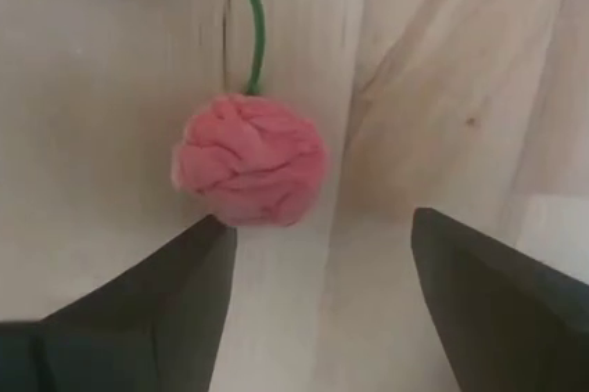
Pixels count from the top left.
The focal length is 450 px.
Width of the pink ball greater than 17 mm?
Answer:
yes
